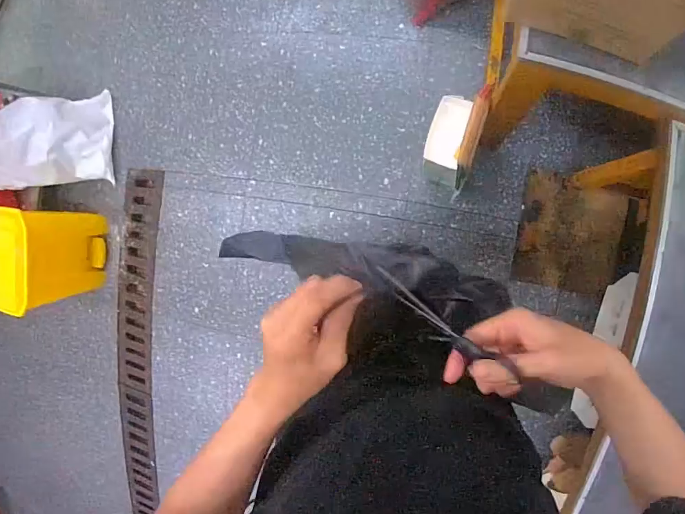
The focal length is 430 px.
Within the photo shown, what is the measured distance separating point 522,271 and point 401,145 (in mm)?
603

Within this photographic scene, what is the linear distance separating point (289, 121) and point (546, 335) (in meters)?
1.349

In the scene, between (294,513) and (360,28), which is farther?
(360,28)

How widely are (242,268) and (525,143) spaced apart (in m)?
1.140

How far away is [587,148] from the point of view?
1275 millimetres

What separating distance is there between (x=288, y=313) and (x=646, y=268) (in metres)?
0.668

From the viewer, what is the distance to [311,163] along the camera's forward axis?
4.896ft

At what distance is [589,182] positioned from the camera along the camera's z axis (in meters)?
1.267

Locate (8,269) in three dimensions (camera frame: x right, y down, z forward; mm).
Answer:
(-1173, 35, 1152)

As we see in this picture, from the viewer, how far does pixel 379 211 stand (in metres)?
1.469

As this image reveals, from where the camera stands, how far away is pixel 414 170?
1416mm

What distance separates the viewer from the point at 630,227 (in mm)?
1225

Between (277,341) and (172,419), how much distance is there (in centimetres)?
166.7

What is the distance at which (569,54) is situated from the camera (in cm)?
55.7

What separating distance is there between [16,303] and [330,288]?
1.460 m

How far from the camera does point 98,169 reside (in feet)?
5.213

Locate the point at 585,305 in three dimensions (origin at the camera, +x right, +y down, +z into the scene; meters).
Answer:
(0.862, 0.169, 1.333)

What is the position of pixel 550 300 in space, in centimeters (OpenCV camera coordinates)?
(72.9, 14.9, 136.4)

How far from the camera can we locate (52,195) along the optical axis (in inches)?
59.99
